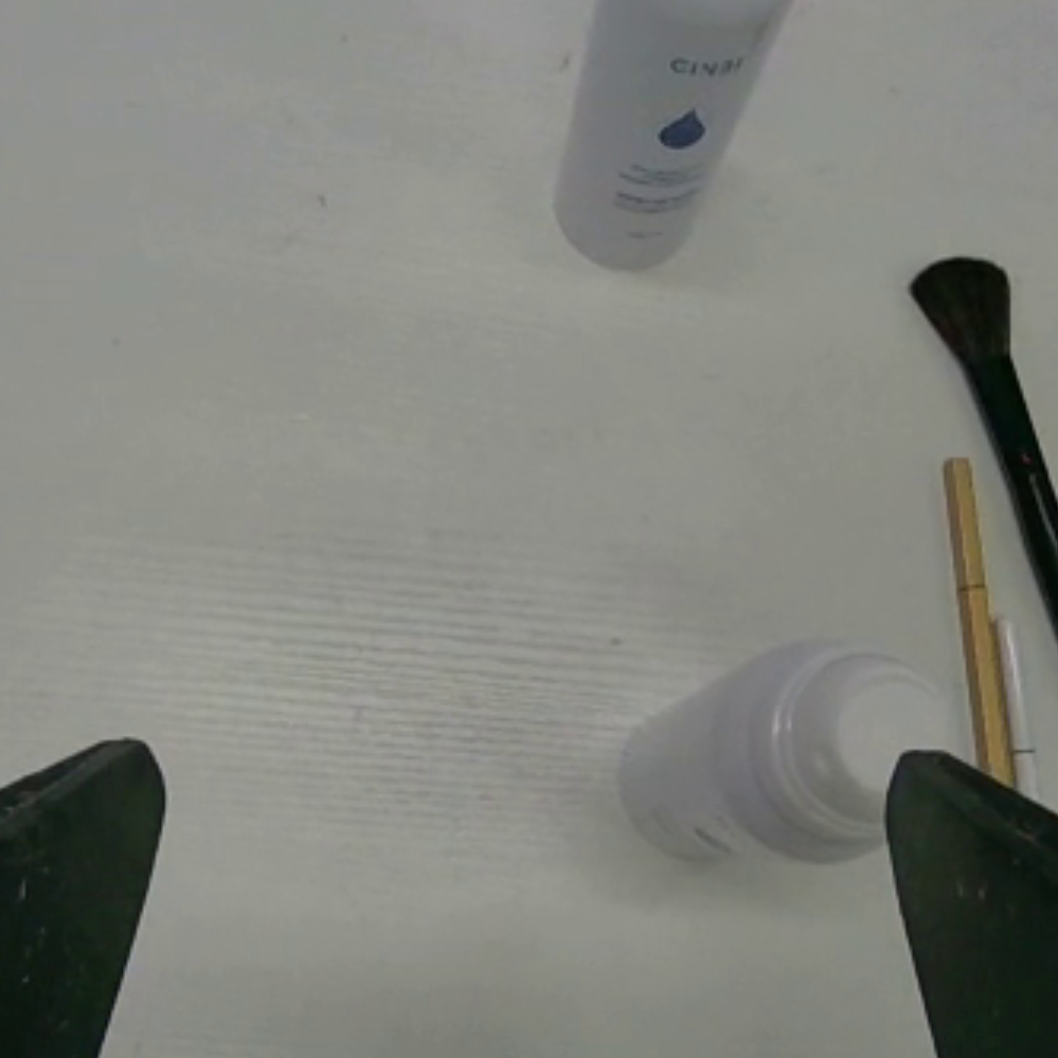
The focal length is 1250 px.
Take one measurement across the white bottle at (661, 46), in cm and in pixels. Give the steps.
Actual size ≈ 3.9 cm
Edge pixels: (591, 32), (756, 67)
Apparent size = √((756 - 591)² + (67 - 32)²) = 169 px
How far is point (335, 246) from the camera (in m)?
0.364
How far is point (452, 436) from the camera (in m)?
0.357
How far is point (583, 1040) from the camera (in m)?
0.331
